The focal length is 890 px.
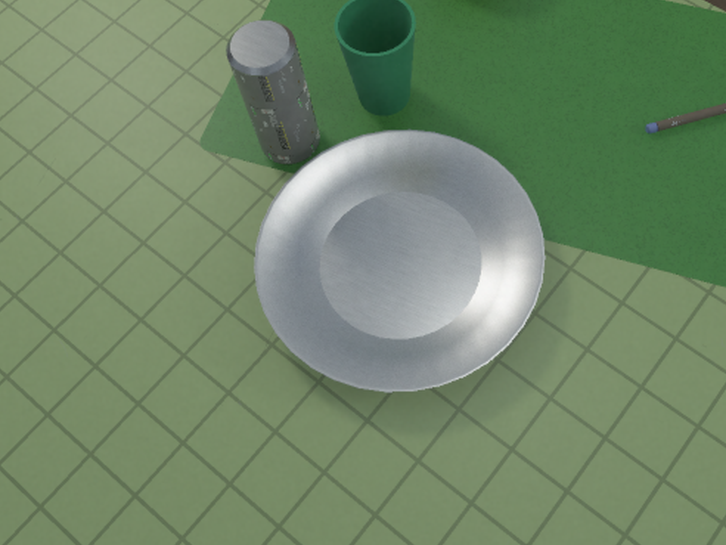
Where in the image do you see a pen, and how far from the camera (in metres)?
(691,117), 0.753 metres

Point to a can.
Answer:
(275, 90)

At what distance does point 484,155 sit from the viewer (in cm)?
73.8

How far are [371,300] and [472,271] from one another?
0.086 meters

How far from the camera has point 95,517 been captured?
672 mm

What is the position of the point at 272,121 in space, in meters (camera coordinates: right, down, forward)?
(-0.073, -0.121, 0.720)

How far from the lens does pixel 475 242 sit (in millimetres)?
729

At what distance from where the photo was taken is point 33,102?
84.0 centimetres

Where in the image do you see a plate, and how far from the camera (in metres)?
[399,260], 0.729 metres

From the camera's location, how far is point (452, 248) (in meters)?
0.729

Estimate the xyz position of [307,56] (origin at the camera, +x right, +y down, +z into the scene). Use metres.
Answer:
(-0.051, -0.201, 0.832)

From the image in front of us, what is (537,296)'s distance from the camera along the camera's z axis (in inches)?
26.81

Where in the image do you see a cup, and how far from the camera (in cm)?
(378, 33), 76.7 cm

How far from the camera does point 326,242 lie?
0.743 meters

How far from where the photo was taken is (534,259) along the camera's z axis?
69.7 cm

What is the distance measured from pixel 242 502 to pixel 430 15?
47.3cm

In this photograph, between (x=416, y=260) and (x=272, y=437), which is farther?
(x=416, y=260)

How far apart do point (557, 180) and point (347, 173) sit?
0.588 ft

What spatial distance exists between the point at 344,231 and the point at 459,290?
110 mm
